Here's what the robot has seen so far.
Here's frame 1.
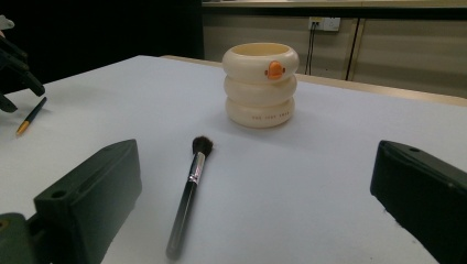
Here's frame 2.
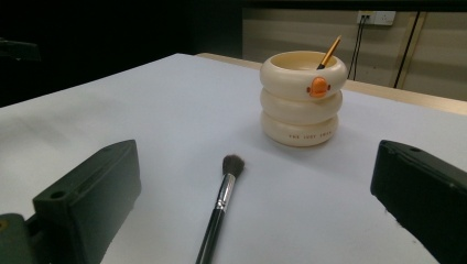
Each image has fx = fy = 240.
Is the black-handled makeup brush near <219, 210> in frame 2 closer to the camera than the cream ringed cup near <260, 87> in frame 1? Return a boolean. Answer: true
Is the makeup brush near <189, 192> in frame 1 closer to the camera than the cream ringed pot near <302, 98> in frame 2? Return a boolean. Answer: true
